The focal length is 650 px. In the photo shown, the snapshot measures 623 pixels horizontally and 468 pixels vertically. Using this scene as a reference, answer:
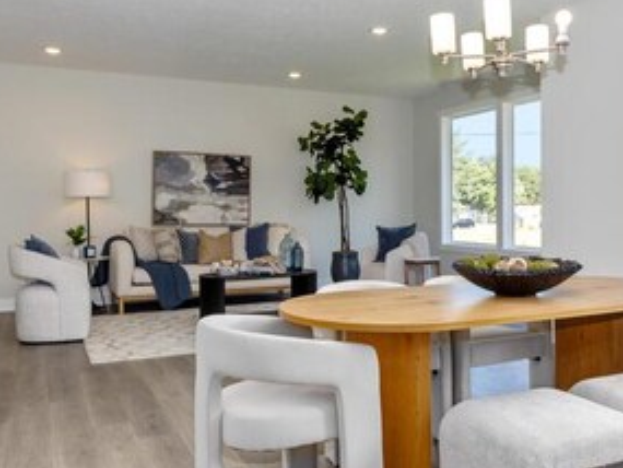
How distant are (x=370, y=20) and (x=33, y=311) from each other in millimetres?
3474

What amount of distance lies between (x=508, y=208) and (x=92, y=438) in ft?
16.3

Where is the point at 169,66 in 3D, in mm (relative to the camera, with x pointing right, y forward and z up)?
(-1462, 6896, 1760)

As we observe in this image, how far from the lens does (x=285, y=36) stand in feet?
18.4

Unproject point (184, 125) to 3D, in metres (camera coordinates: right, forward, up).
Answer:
(-1.43, 7.62, 1.26)

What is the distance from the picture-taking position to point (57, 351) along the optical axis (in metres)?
5.09

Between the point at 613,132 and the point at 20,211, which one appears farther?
the point at 20,211

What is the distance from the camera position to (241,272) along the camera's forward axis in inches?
249

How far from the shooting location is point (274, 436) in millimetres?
2008

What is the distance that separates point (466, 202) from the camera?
761 cm

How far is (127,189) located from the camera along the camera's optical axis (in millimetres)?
7427

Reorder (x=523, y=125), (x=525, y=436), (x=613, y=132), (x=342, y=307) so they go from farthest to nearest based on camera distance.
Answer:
(x=523, y=125) → (x=613, y=132) → (x=342, y=307) → (x=525, y=436)

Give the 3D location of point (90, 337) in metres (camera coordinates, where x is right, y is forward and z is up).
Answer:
(-1.76, 5.49, -0.83)

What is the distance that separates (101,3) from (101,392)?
108 inches

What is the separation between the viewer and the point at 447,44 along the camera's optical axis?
8.80ft

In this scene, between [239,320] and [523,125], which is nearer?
[239,320]

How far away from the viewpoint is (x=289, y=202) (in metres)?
8.15

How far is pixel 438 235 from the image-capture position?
801cm

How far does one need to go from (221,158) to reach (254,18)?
2.80 m

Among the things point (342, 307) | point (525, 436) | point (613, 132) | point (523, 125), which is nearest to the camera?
point (525, 436)

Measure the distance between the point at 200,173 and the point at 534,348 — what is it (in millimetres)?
5411

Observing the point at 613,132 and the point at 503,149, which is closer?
the point at 613,132

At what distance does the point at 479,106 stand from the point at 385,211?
2.04 metres
